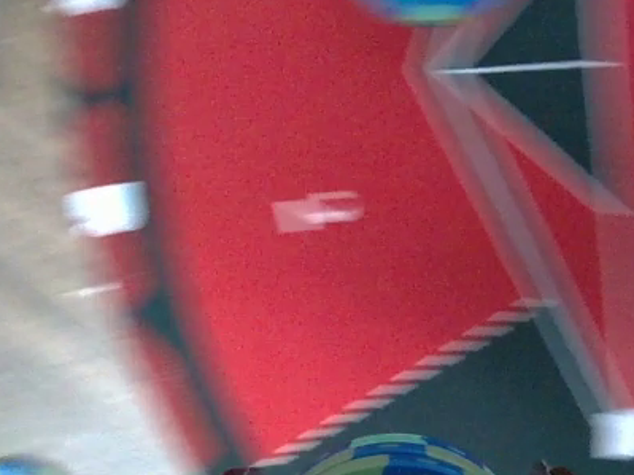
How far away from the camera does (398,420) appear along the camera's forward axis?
0.16 meters

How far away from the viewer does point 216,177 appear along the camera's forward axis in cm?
17.1

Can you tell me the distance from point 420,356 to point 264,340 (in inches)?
1.67

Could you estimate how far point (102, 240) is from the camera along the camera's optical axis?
175 millimetres

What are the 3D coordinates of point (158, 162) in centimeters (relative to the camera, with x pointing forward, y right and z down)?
(17.3, -4.2, -2.0)

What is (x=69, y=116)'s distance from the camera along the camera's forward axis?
0.18 meters

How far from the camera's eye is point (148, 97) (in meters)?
0.17

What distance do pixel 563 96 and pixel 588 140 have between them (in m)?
0.01

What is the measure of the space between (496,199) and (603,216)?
0.03 metres

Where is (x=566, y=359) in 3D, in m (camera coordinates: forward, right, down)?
(0.160, 0.068, 0.033)

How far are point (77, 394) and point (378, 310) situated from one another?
0.09 metres

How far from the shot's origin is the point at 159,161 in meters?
0.17

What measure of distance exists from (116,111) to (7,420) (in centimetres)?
9.1

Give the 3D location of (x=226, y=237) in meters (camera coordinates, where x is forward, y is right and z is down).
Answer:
(0.171, -0.024, 0.000)

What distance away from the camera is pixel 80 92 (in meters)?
0.18

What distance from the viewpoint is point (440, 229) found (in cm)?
16.4

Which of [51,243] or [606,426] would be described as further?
[51,243]

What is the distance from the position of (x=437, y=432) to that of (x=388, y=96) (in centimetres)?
9.2

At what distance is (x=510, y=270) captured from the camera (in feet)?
0.53
